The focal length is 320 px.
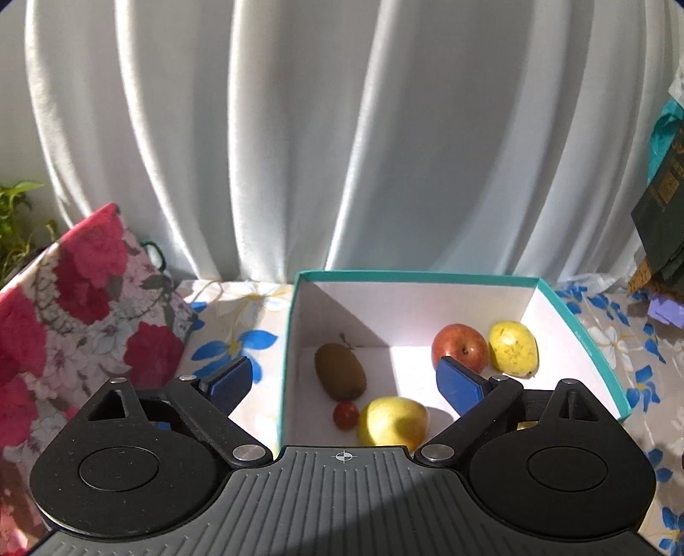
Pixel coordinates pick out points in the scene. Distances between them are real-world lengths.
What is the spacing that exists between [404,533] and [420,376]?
32.4 cm

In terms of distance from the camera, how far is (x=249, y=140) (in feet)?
1.08

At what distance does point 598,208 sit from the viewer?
1.408ft

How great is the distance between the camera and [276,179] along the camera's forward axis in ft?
1.20

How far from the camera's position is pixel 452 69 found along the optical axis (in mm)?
310

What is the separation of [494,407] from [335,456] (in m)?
0.04

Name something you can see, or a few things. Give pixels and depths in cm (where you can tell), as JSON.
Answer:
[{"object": "red apple", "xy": [460, 347], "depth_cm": 31.6}, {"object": "yellow pear", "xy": [392, 421], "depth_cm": 24.0}, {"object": "plant", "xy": [17, 223]}, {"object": "white curtain", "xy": [299, 128], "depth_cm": 33.9}, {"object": "small red tomato", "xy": [345, 415], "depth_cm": 27.8}, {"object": "brown kiwi", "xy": [340, 371], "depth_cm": 30.9}]

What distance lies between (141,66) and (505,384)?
424 mm

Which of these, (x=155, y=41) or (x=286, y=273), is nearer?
(x=155, y=41)

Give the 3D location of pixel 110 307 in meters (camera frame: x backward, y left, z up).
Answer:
(-0.260, 0.232, -0.025)

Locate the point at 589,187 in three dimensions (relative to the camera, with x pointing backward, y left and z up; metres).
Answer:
(-0.407, -0.423, 0.161)

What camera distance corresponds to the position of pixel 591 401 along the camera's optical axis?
0.07 m

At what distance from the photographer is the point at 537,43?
0.29 meters

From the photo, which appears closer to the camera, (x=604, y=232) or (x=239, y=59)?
(x=239, y=59)

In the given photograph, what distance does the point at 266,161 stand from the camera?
13.76 inches

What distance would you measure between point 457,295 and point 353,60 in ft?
0.97

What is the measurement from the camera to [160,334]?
1.035 ft

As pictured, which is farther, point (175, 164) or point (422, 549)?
point (175, 164)
